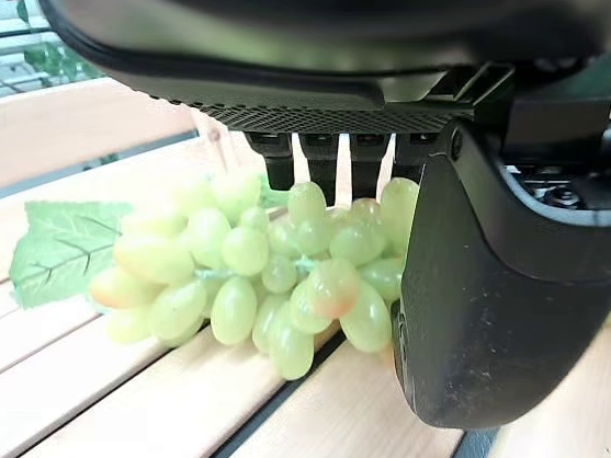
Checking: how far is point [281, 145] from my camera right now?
Roughly 13.0 centimetres

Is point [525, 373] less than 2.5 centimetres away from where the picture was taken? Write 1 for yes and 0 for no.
0

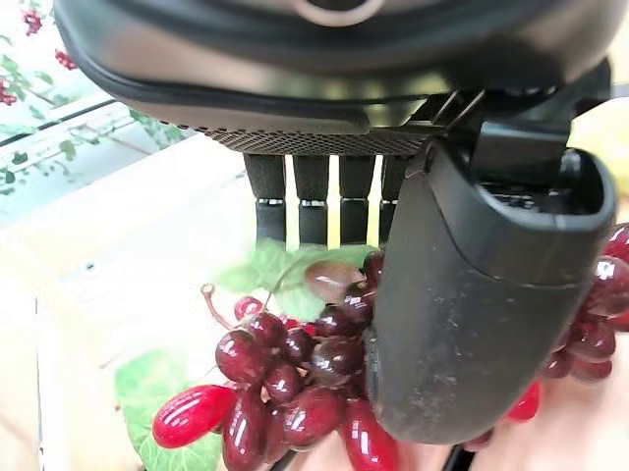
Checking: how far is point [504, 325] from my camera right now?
Roughly 5.9 centimetres

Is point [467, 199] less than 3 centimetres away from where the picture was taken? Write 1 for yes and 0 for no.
0

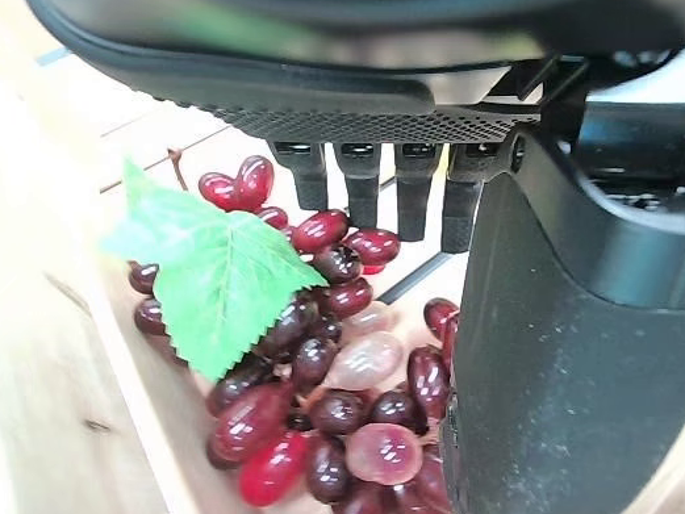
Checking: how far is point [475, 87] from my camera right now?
Roughly 6.0 centimetres

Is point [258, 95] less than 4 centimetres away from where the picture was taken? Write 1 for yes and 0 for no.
0

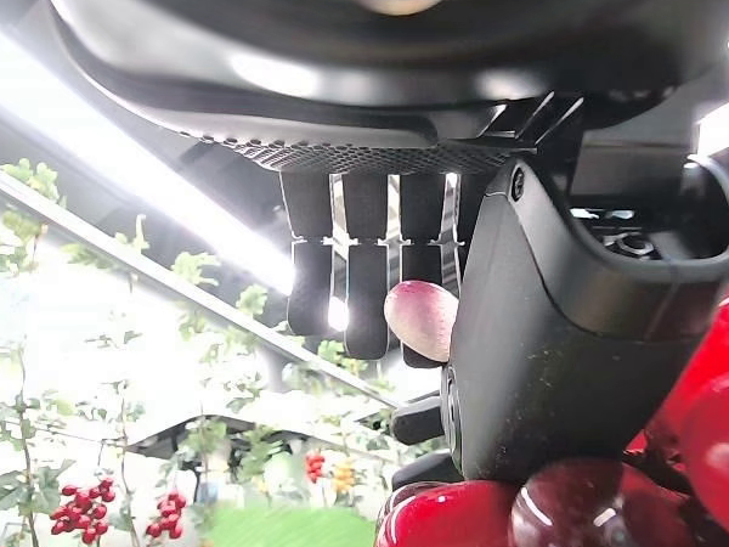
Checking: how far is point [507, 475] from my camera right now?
Roughly 7.6 centimetres

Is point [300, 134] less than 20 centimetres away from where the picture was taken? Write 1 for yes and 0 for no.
1

